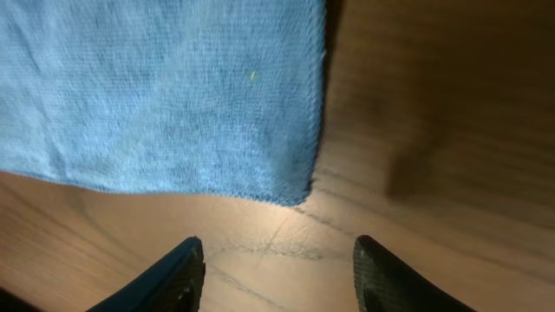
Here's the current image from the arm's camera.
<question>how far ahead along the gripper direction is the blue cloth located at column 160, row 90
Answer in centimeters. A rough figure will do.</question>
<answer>About 5 centimeters along the axis.</answer>
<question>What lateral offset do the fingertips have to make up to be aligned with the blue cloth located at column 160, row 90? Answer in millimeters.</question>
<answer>50 millimeters to the left, approximately.</answer>
